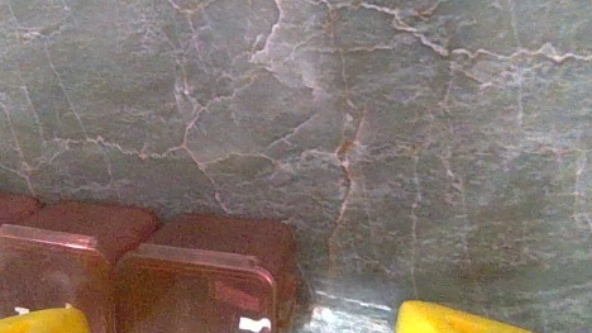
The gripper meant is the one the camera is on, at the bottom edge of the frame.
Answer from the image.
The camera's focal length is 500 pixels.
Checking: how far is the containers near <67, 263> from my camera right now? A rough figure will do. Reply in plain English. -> About 9 cm from the camera.
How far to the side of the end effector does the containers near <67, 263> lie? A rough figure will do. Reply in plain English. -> Roughly 3 cm to the left for the containers near <67, 263>.
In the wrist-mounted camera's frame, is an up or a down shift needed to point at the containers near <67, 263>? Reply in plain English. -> Up, toward the containers near <67, 263>.
